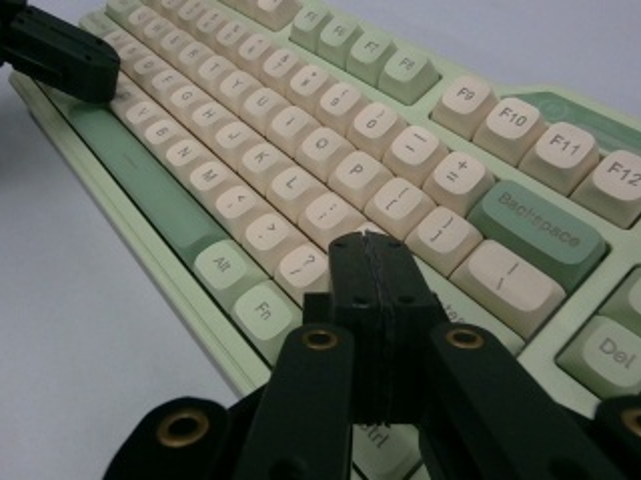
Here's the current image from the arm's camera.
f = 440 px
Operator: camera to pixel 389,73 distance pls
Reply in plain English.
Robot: It's roughly 0.167 metres from the lens.
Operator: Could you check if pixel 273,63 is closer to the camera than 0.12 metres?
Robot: No
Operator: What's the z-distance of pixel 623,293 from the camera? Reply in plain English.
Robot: About 0.111 metres.
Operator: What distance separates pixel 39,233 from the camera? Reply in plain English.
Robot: Pixel 39,233 sits about 0.207 metres away.
